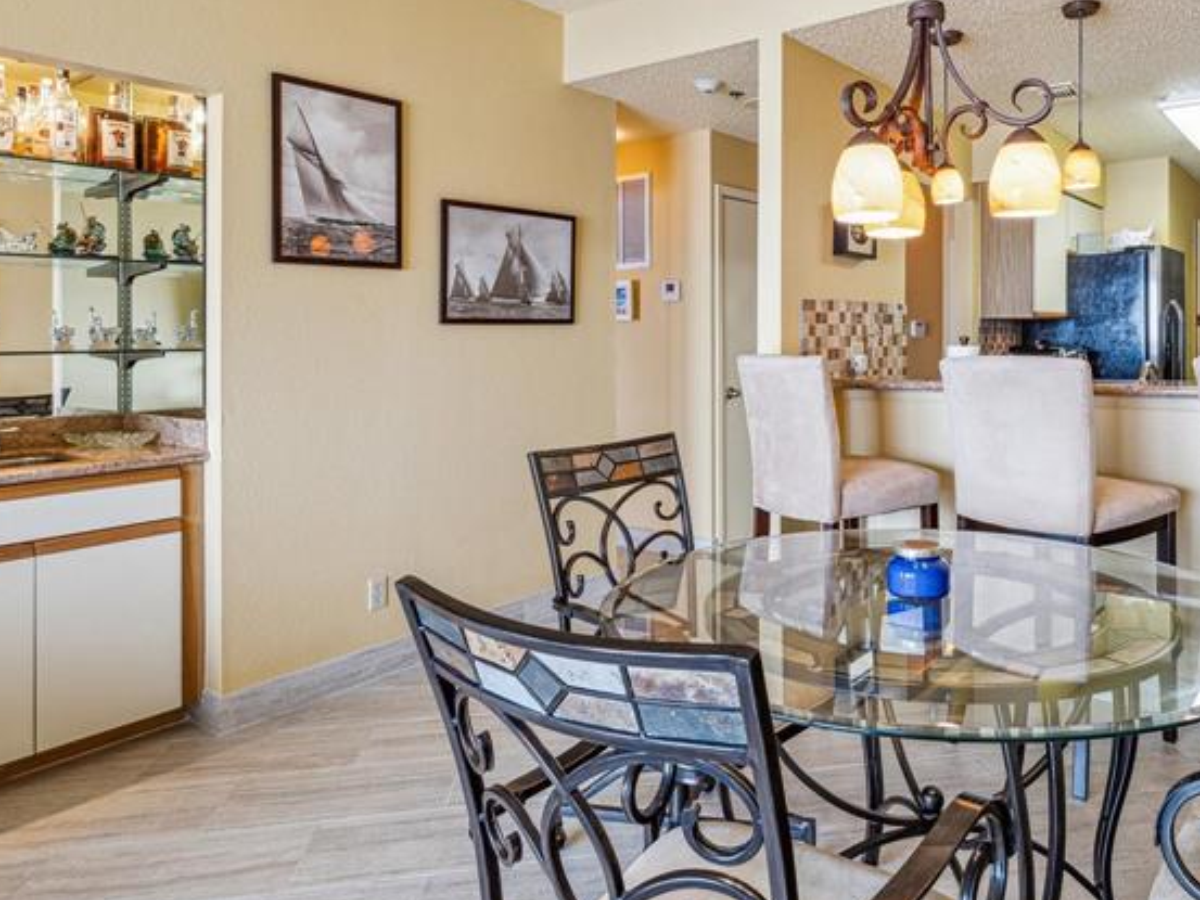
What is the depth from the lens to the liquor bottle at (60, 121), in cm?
287.1
